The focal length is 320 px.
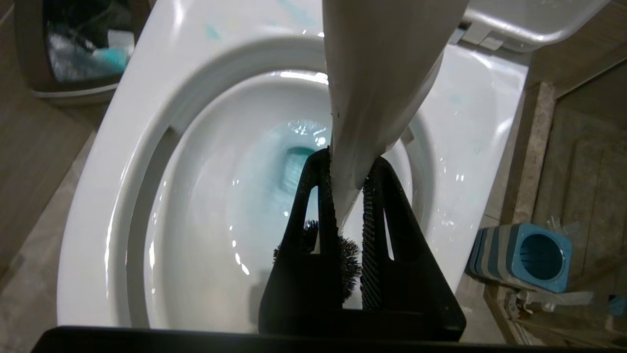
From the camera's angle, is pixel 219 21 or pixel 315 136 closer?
pixel 219 21

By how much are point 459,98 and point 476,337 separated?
597 millimetres

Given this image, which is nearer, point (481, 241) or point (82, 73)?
point (82, 73)

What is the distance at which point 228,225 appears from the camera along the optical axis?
0.421 m

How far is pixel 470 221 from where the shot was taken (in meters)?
0.310

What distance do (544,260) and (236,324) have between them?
546mm

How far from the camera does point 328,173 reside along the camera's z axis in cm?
11.7

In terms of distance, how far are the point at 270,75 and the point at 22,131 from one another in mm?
509

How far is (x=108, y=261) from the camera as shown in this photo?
27.3 centimetres

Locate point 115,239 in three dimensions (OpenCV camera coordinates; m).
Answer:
(-0.179, 0.057, 0.280)

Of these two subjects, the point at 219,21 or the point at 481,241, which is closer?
the point at 219,21

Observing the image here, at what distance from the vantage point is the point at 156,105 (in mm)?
310

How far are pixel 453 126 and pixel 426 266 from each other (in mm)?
282

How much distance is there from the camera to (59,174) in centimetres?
68.0

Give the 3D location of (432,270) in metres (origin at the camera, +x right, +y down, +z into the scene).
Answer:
(0.031, 0.025, 0.083)

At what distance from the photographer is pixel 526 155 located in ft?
2.443

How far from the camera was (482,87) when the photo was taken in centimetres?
34.0
